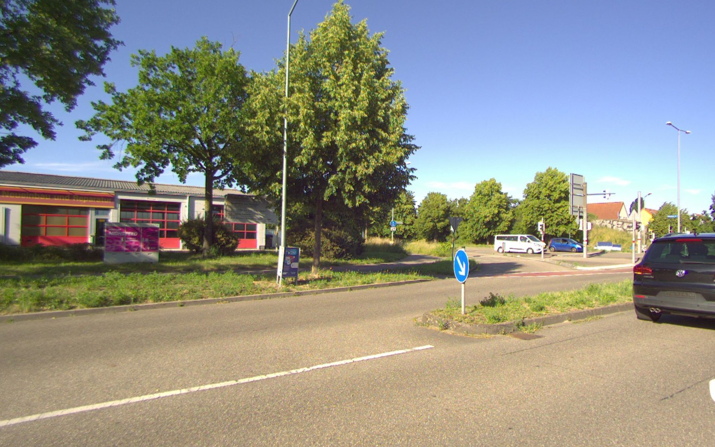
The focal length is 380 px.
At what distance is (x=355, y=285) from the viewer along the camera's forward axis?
1250 centimetres

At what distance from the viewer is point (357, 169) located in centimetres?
1178

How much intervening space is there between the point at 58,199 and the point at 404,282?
24.3 metres

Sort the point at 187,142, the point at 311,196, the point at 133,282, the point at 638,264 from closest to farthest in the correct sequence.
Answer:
the point at 638,264, the point at 133,282, the point at 311,196, the point at 187,142

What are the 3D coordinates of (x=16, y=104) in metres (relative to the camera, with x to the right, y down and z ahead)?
(-8.13, -2.73, 9.18)

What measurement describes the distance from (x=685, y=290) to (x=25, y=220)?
32.1 m

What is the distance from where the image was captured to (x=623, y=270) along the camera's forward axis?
7039 mm

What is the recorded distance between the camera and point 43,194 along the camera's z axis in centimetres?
2463

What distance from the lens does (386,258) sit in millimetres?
24758

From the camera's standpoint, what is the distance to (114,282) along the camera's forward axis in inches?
374

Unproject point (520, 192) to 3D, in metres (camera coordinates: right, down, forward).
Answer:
(32.07, -5.85, 75.66)

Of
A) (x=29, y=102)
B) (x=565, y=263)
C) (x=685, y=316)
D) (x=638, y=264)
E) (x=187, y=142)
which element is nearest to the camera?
(x=638, y=264)

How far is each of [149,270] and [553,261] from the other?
76.8ft

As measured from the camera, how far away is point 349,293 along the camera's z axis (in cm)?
1077

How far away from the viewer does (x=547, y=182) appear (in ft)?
196

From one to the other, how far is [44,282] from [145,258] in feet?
22.2

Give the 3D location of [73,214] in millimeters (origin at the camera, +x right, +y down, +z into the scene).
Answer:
(-19072, -569, 25725)

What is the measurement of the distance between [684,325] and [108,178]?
36984 millimetres

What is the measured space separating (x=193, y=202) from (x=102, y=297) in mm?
22266

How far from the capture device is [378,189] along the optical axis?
45.0 ft

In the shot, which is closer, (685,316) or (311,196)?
(685,316)

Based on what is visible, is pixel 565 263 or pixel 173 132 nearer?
pixel 173 132

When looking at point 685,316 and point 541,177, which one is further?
point 541,177
